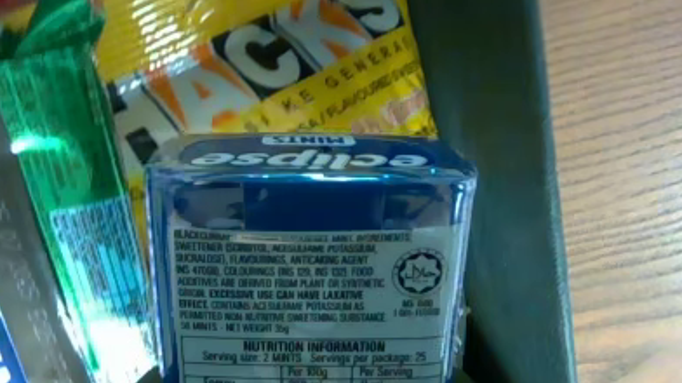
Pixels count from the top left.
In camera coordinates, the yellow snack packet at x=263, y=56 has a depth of 0.13 m.
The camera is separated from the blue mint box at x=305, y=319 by 0.07 m.
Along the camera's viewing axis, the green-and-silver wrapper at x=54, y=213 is 0.10 m out.
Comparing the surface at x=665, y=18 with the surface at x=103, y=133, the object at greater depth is the surface at x=665, y=18.
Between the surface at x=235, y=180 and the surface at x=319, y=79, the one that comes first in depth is the surface at x=235, y=180.
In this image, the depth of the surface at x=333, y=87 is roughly 0.14 m.
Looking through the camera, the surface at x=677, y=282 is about 0.24 m away.
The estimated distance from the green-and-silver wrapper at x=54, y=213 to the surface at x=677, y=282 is 0.24 m.
